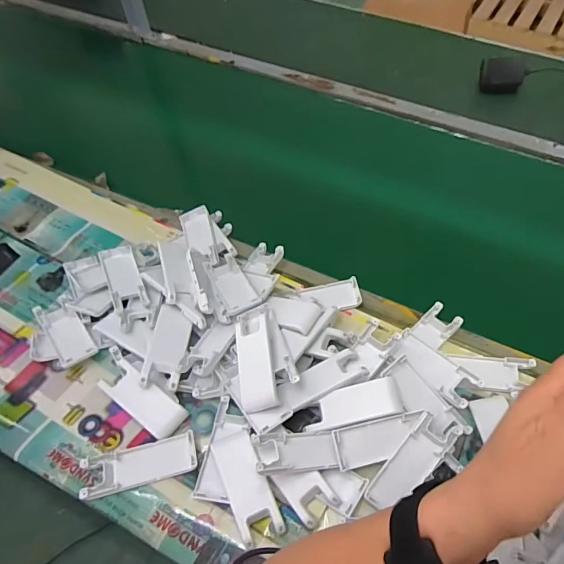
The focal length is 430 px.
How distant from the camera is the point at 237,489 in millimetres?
387

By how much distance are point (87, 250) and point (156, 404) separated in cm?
28.2

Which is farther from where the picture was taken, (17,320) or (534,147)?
(534,147)

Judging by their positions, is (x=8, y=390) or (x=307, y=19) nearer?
(x=8, y=390)

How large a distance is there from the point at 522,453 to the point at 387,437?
0.222m

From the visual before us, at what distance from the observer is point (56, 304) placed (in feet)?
1.897

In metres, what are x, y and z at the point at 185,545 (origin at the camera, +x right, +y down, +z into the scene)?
(-0.087, 0.238, 0.378)

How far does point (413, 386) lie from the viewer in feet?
1.416

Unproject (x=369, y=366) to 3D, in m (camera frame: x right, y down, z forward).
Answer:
(0.096, 0.093, 0.453)

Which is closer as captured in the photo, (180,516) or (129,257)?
(180,516)

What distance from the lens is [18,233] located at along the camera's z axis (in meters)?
0.671

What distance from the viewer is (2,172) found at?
760 millimetres

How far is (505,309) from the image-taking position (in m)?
0.727

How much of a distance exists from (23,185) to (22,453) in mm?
448

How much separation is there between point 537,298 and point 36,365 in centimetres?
74.5

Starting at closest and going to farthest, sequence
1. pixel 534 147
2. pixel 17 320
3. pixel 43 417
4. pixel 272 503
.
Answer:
pixel 272 503, pixel 43 417, pixel 17 320, pixel 534 147

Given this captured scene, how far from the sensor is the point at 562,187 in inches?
26.77

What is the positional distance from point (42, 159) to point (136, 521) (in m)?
0.622

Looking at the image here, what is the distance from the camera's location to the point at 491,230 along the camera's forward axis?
737mm

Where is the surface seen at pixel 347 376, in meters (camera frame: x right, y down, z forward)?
(0.069, 0.099, 0.437)

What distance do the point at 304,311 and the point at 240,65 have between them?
668 mm

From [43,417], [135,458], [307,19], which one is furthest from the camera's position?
[307,19]

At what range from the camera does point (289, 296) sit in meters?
0.540
